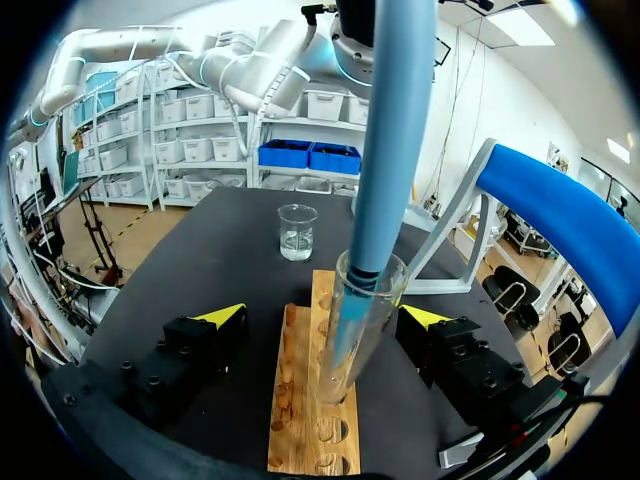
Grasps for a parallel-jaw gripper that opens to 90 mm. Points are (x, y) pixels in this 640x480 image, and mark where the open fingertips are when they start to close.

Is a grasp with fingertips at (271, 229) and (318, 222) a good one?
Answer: Yes

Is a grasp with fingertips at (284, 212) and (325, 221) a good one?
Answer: No

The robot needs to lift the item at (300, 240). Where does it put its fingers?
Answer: [[271, 226], [321, 229]]

